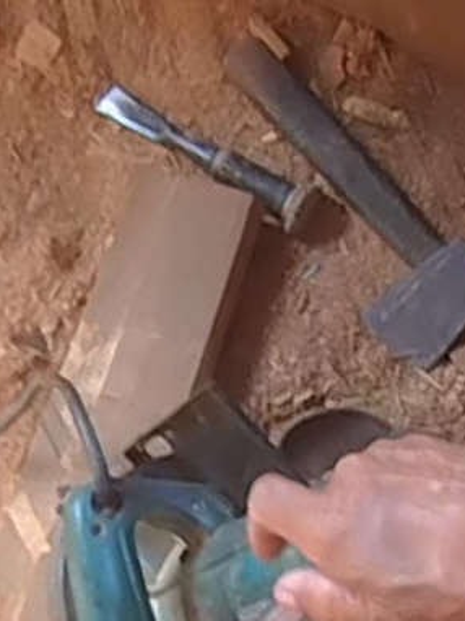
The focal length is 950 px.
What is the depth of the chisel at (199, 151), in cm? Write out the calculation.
Opposite edges: (104, 91), (300, 213)
True size ~ 21.0 cm
Apparent size = sqrt((300 - 104)**2 + (213 - 91)**2) = 231 px
Depth = focal length * true size / apparent size = 950 * 21.0 / 231 = 86.4 cm
